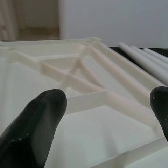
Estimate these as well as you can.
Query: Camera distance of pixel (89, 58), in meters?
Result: Approximately 0.434 m.
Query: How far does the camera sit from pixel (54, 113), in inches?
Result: Approximately 3.3 in.
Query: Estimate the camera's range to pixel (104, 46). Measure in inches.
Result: Approximately 18.2 in.
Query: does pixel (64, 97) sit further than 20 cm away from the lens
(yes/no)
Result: No.
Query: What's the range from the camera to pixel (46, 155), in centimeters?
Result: Approximately 7.6 cm.
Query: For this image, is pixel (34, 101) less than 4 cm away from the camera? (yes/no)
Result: No.
